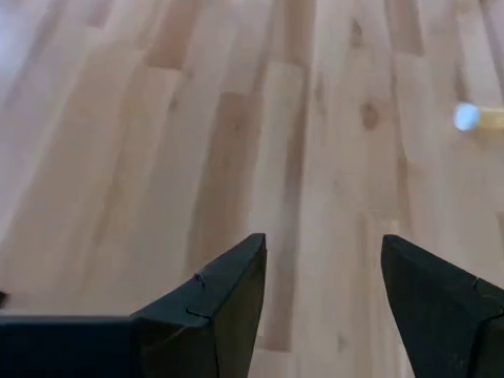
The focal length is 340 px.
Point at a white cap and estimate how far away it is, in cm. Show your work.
Location: (468, 114)
Edges: (467, 103), (467, 130)
Span in pixels = 130 − 103 = 27 px
Actual span ≈ 2.8 cm
Distance = focal length × actual span / span in pixels = 340 × 2.8 / 27 = 35.3 cm
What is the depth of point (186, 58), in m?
0.346
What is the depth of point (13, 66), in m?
0.316
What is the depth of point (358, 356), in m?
0.247
